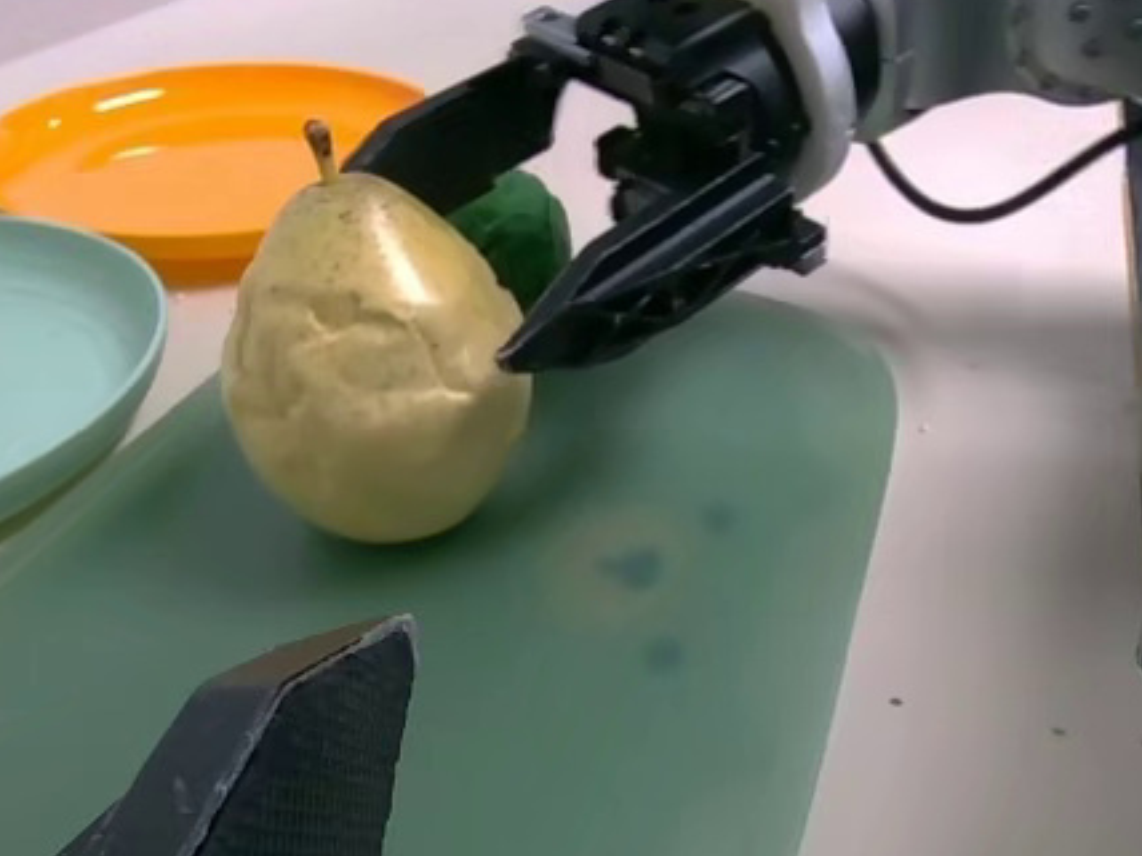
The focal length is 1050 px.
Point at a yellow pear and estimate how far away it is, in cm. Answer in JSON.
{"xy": [369, 396], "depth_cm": 22.2}
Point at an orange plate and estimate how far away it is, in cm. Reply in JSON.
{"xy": [174, 164], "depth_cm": 45.2}
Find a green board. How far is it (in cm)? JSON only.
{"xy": [636, 625], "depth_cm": 24.9}
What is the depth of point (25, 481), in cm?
26.1
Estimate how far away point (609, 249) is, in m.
0.223
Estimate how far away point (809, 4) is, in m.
0.250
